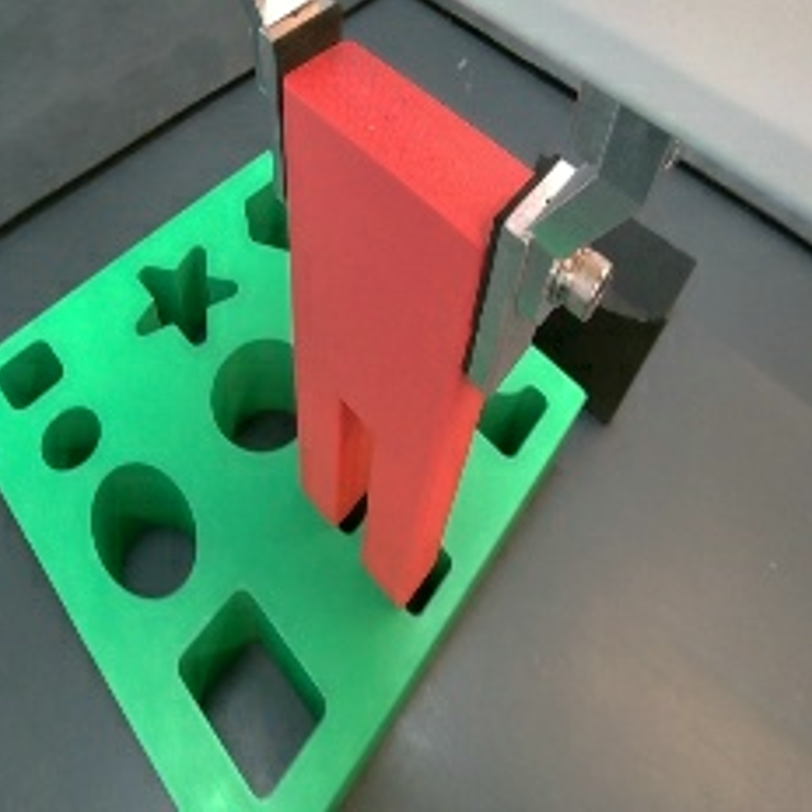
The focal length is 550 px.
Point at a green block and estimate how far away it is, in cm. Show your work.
Pixel: (124, 414)
Endpoints: (17, 334), (440, 638)
Size in the image = √((440 − 17)² + (638 − 334)²) = 521 px
Physical size ≈ 23.5 cm
Distance = focal length × physical size ÷ size in the image = 550 × 23.5 ÷ 521 = 24.8 cm
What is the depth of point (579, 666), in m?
0.265
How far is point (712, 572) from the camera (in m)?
0.292
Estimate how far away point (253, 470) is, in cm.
25.1
